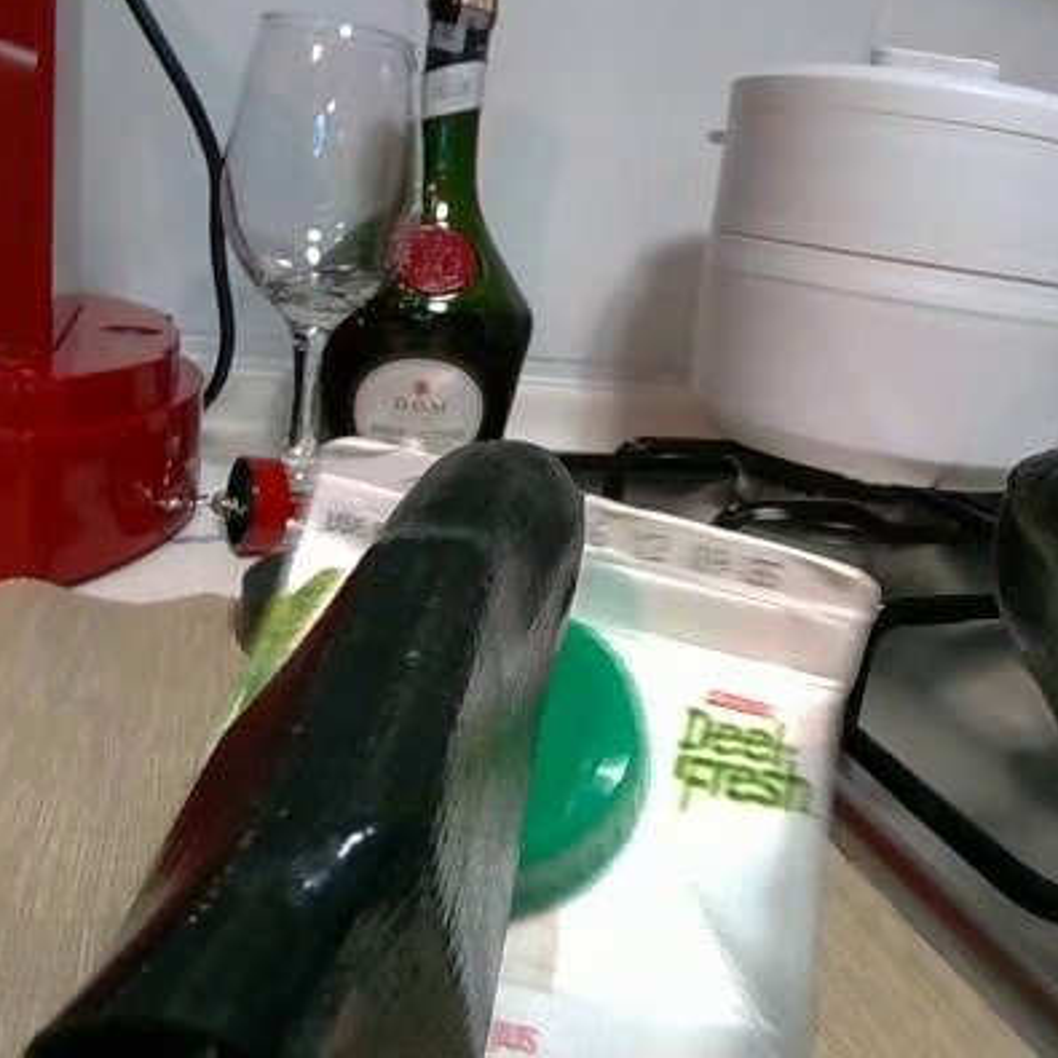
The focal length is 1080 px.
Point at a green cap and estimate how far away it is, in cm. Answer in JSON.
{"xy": [587, 764], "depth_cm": 12.4}
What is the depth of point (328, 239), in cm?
45.0
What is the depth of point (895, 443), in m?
0.468
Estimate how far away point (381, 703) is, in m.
0.060
